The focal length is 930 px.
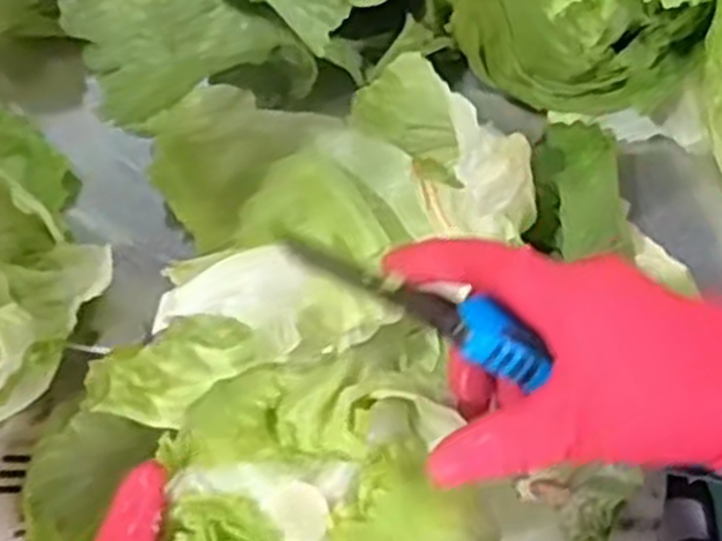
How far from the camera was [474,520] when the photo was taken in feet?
1.043

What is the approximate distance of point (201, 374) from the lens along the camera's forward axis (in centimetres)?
56.6

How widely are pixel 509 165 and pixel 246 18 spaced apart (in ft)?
0.561

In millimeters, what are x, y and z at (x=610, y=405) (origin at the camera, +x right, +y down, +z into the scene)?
(81, 44, 294)

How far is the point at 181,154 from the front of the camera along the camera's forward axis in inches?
23.39

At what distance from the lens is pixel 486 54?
551 mm

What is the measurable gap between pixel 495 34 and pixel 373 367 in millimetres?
263

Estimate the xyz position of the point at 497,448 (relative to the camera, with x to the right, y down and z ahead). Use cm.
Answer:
(4.4, 5.7, 29.9)

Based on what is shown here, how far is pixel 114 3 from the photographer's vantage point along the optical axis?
0.504 metres

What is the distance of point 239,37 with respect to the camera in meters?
0.531

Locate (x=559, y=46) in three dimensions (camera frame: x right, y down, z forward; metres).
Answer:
(0.112, -0.127, 0.507)

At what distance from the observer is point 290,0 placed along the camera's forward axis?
502mm

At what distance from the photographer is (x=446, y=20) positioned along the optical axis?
53.8cm

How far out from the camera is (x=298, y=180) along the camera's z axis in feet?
1.783
